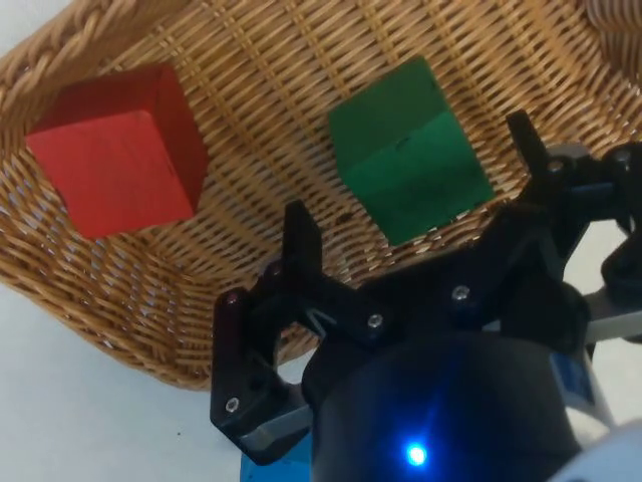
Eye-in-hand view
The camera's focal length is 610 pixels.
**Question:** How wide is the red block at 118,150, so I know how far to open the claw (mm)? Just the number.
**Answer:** 67

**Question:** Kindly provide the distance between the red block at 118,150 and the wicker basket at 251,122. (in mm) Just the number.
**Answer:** 73

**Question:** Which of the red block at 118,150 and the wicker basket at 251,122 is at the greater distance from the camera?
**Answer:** wicker basket

